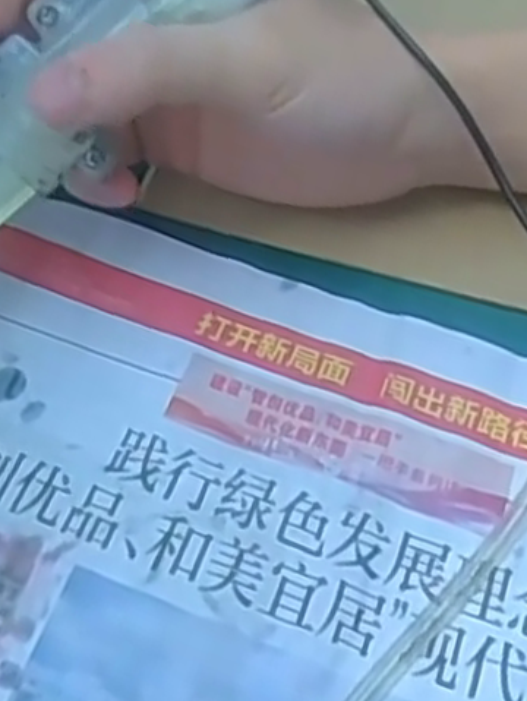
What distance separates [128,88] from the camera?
0.24 meters

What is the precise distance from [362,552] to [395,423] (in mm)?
40

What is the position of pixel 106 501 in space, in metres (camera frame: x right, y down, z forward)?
(-0.043, 0.041, 0.285)

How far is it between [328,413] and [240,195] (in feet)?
0.26

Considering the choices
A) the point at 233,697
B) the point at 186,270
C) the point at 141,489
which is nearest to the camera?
the point at 233,697

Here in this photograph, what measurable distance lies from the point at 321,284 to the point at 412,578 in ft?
0.32

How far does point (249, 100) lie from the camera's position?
26.1 cm

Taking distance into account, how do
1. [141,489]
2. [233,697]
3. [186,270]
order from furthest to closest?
[186,270], [141,489], [233,697]

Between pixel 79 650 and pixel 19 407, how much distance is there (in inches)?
2.85

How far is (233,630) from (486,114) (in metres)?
0.16

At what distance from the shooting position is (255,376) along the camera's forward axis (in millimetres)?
307

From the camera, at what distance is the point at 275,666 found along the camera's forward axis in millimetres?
265

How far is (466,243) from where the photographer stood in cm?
33.0

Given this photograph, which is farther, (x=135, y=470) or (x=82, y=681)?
(x=135, y=470)

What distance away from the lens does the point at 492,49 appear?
301 mm

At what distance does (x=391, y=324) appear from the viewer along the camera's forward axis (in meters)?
0.32

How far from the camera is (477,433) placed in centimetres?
29.8

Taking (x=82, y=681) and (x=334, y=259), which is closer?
(x=82, y=681)

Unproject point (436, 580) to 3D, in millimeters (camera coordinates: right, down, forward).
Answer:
(46, 60, 278)

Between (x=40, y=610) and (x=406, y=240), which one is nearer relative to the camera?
(x=40, y=610)

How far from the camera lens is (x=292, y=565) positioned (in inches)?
10.94

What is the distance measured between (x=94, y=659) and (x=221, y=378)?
0.09m

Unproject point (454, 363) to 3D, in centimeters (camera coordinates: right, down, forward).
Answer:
(5.8, 0.4, 31.0)
